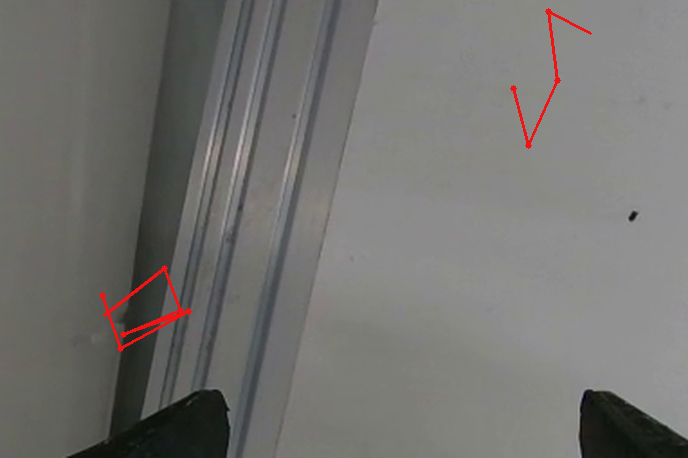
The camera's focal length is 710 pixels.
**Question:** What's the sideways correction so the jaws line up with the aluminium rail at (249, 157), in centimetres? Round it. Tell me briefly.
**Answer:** Best guess: 8cm to the left.

